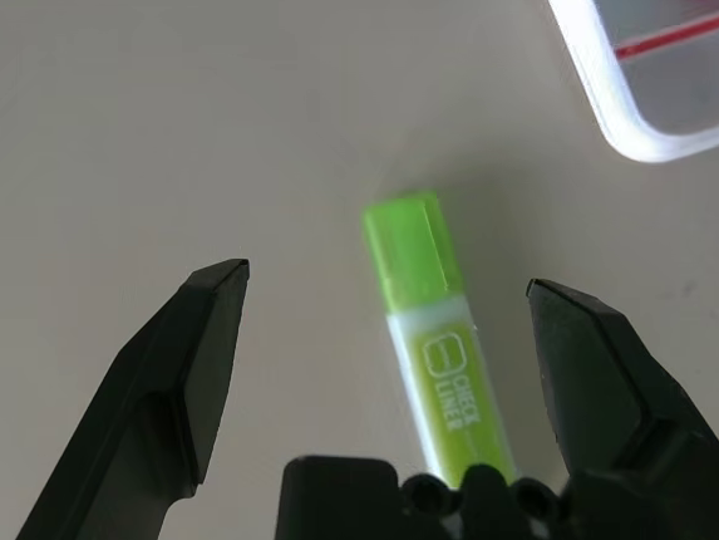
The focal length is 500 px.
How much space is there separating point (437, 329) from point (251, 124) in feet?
0.298

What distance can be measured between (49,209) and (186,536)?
0.372 feet

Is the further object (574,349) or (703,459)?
(574,349)

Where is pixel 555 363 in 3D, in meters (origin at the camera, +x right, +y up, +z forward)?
(0.042, -0.020, 0.106)

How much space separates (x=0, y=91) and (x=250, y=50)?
87 mm

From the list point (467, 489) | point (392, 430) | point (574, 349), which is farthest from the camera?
point (392, 430)

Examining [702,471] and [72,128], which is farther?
[72,128]

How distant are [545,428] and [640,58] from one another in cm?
12.3

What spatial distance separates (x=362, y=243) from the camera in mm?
161

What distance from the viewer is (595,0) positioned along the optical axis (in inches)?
6.49

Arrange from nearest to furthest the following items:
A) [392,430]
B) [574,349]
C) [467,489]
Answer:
[467,489]
[574,349]
[392,430]

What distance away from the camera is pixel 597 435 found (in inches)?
3.43

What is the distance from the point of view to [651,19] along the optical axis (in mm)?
164

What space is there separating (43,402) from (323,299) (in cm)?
9.2

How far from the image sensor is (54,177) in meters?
0.165

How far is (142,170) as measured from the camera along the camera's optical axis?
165mm

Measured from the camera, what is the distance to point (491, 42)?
6.67 inches

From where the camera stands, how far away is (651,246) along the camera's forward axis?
0.160 meters

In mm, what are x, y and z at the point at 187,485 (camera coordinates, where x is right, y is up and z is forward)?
(-30, -38, 87)

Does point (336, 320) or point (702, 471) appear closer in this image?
point (702, 471)

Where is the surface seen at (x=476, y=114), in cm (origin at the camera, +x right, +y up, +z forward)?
(3.9, 5.2, 16.6)

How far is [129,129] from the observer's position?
167mm

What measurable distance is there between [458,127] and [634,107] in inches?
2.16
